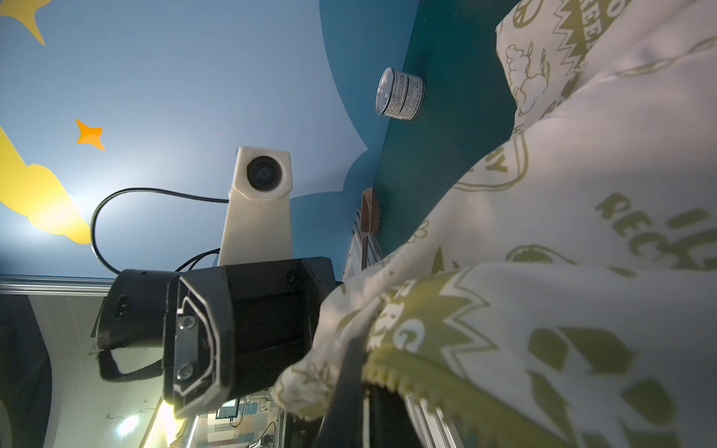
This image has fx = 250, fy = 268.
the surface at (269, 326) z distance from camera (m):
0.149
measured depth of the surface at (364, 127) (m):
0.654
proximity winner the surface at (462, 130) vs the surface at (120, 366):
surface at (120, 366)
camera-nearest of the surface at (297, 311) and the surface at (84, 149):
surface at (297, 311)
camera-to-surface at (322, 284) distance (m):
0.138
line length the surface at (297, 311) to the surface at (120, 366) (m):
0.135
